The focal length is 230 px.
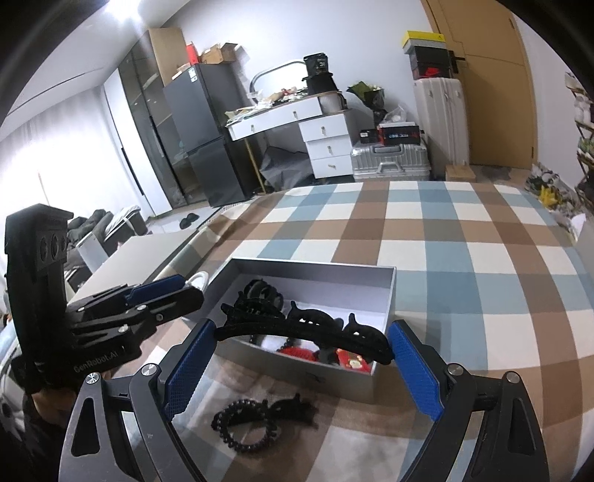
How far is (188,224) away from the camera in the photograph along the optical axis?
206.9 cm

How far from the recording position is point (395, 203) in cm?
39.7

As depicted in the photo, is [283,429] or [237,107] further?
[237,107]

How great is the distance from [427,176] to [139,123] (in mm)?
2987

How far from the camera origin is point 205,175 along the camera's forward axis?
197.5 centimetres

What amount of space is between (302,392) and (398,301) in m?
0.13

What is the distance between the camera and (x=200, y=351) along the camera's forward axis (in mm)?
88

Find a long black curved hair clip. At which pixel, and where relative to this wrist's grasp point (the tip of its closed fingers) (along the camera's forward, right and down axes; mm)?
(303, 332), offset (-23, -1, -1)

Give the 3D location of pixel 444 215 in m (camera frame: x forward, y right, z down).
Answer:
(0.324, 0.235, -0.070)

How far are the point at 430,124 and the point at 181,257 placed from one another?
1490 millimetres

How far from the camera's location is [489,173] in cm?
130.1

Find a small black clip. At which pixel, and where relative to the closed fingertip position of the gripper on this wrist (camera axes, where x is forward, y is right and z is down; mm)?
(293,408), offset (28, -10, 86)

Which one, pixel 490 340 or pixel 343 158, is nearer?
pixel 490 340

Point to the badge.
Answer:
[198, 278]

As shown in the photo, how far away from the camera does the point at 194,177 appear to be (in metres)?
2.19

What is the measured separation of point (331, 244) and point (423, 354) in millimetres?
273

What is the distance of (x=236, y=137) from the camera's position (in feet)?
5.50

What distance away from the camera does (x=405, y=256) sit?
0.28 meters

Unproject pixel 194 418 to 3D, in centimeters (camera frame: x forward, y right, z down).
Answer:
(16.6, -10.9, 16.0)

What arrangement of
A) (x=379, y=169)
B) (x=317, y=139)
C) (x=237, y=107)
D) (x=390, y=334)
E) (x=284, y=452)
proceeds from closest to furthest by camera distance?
(x=390, y=334) → (x=284, y=452) → (x=379, y=169) → (x=317, y=139) → (x=237, y=107)

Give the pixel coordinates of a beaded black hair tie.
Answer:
(241, 421)
